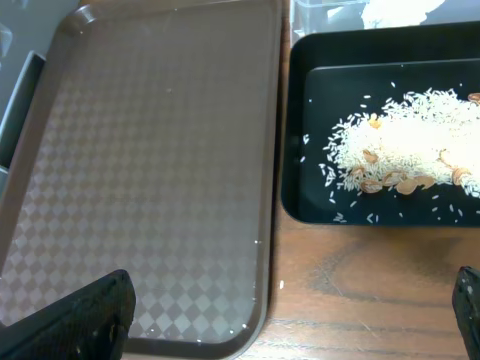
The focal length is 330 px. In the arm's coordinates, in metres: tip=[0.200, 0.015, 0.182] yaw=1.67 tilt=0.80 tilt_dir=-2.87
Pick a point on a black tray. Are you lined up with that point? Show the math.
Black tray: at (455, 56)
Going straight down, the gripper lands at: (328, 298)
Gap right in the image ≈ 0.135 m
Gap up in the image ≈ 0.227 m
Image right, in the arm's axes = (cos(yaw), sin(yaw)) = (cos(1.67), sin(1.67)) = (-0.099, 0.995)
Image up, in the arm's axes = (-sin(yaw), cos(yaw)) = (-0.995, -0.099)
Move = gap right × image right + gap up × image up = 0.135 × (-0.099, 0.995) + 0.227 × (-0.995, -0.099) = (-0.239, 0.112) m
Target = tip + move = (0.200, 0.015) + (-0.239, 0.112) = (-0.039, 0.127) m
Distance to move = √((-0.239)² + 0.112²) = 0.264 m
Lined up (within 0.02 m)? 0.264 ≥ 0.02, so no
